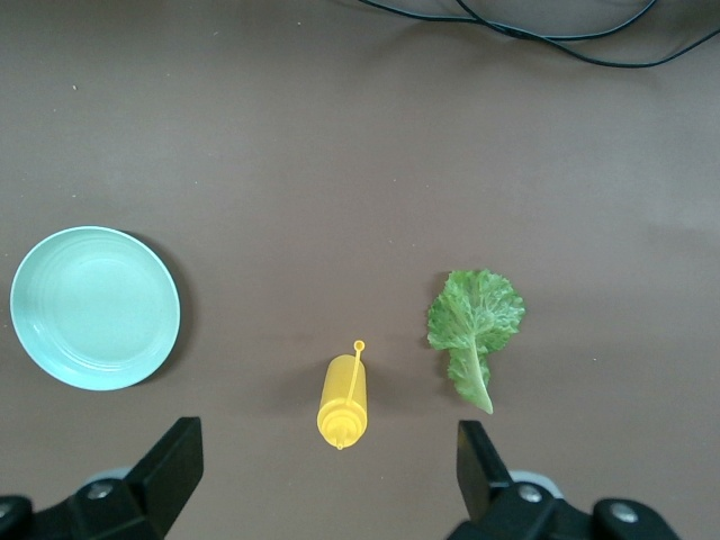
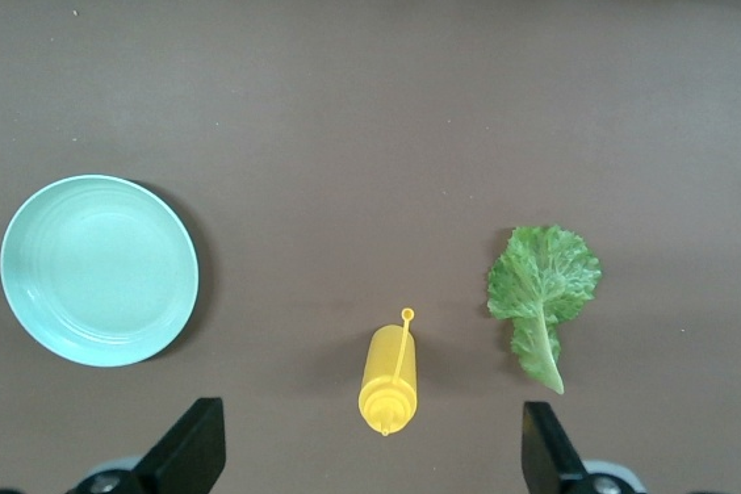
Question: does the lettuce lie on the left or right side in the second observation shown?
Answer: right

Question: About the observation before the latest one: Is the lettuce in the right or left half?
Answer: right

